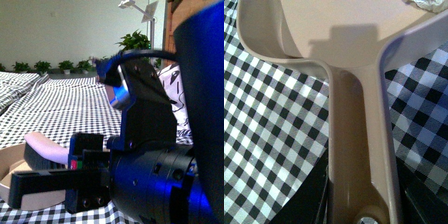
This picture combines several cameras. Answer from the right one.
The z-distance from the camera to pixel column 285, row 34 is 20 cm.
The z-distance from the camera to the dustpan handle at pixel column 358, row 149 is 9 cm.
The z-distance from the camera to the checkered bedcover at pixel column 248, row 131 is 21 cm.
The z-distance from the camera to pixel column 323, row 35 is 19 cm.
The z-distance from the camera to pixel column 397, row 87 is 16 cm.
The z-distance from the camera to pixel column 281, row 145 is 19 cm.
